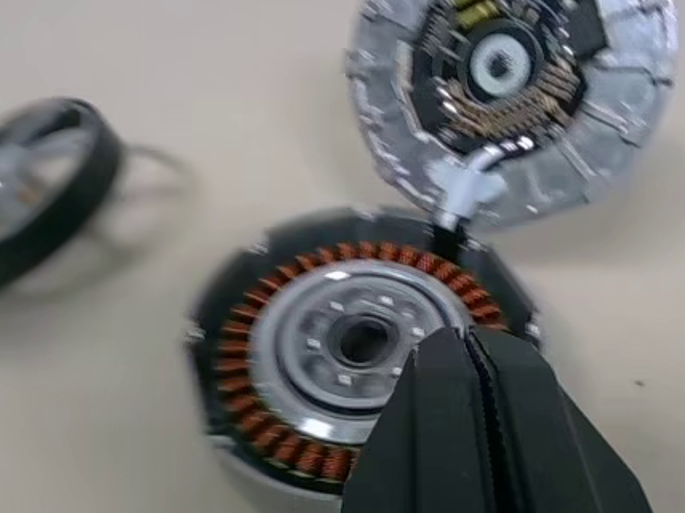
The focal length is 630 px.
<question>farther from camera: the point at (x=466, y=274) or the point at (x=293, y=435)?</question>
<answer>the point at (x=466, y=274)</answer>
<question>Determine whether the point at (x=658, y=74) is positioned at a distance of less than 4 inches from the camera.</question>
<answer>no</answer>
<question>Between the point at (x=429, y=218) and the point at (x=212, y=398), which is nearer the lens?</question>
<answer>the point at (x=212, y=398)</answer>
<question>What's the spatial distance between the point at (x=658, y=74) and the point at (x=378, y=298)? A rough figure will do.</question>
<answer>roughly 4 inches</answer>
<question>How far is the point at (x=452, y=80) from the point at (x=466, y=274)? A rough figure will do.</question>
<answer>roughly 2 inches</answer>
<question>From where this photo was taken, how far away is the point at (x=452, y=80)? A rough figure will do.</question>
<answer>roughly 7 inches</answer>
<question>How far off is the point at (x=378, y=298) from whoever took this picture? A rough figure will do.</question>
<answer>roughly 7 inches</answer>
